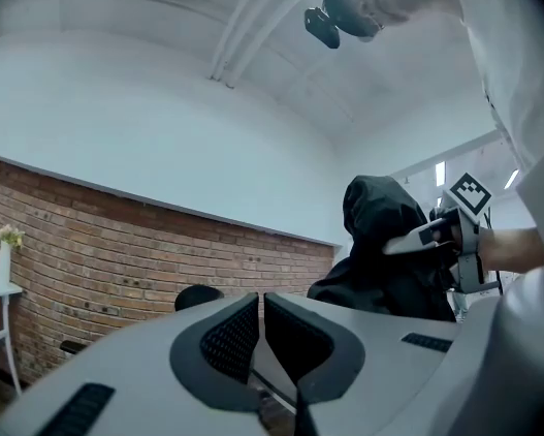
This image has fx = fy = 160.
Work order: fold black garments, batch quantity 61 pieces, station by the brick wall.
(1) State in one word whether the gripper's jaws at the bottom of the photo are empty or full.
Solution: Empty
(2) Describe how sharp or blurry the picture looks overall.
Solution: Somewhat soft and blurry
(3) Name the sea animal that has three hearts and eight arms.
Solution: Octopus
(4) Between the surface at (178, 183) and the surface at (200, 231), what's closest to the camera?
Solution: The surface at (178, 183)
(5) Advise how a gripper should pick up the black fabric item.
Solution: Pinch a raised fold of the fabric and lift it slowly.
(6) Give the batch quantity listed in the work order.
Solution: 61 pieces
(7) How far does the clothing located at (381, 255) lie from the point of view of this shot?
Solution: 0.196 m
